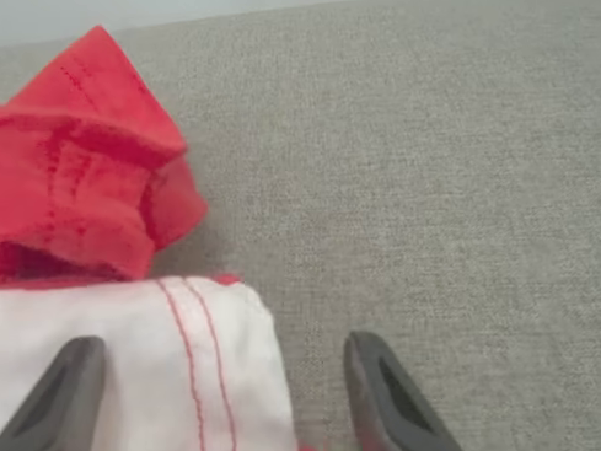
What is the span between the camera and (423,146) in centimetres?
22.0

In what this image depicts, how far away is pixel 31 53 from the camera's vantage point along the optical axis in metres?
0.34

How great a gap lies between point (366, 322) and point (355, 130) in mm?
92

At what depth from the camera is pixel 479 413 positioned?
0.455 ft

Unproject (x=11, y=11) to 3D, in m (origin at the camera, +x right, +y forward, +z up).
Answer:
(-0.227, 0.489, 0.167)

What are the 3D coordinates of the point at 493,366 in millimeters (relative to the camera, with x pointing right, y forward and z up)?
(47, 148, -35)

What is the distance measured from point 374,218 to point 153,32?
8.11 inches

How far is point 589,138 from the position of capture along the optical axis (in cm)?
21.8

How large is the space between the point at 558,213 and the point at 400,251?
0.05 meters

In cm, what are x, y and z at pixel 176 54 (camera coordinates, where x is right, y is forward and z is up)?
(-6.1, 30.8, 8.2)

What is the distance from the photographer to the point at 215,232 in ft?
0.63

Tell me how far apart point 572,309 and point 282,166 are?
0.10 metres

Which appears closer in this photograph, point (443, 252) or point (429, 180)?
point (443, 252)

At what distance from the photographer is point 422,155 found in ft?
0.71

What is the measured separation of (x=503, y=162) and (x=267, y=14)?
182 millimetres

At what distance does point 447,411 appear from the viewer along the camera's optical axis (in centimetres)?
13.9

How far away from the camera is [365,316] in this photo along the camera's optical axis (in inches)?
6.40

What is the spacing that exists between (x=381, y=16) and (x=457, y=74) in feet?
0.24

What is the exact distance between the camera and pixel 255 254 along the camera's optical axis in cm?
18.4
